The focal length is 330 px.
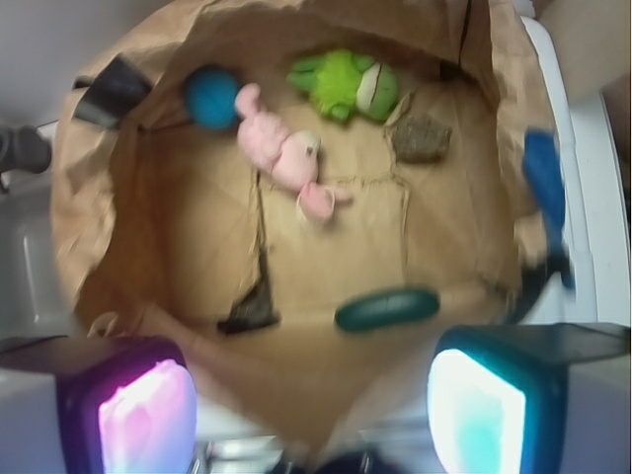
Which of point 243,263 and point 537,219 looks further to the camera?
point 243,263

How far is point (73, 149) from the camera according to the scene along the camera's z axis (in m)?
0.15

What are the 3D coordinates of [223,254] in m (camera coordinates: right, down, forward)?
(-0.059, 0.010, 0.253)

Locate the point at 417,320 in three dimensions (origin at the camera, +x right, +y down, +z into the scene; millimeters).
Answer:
(77, 52, 212)

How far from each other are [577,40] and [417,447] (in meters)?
0.32

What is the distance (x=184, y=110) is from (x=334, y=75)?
0.382 feet

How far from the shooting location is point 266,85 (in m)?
0.24

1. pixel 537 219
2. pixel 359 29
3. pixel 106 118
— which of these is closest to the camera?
pixel 537 219

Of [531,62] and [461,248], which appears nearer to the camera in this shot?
[531,62]

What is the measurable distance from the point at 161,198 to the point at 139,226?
28 millimetres

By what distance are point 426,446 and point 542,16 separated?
34.9 cm

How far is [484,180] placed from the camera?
0.23 metres

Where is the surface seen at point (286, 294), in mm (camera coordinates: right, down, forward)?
(-10, 40, 246)

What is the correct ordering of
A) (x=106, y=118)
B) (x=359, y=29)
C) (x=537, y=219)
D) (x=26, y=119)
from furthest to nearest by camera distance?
(x=26, y=119) → (x=359, y=29) → (x=106, y=118) → (x=537, y=219)

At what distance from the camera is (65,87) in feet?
0.90

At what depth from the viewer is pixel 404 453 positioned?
9.54 inches

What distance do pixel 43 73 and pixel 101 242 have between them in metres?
0.23

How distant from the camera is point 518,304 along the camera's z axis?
0.411ft

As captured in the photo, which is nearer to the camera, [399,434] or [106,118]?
[106,118]

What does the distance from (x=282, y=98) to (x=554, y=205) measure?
0.20m

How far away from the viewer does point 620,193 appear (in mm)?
232

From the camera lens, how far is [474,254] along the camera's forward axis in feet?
0.76

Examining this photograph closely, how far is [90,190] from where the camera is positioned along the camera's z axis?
162 millimetres
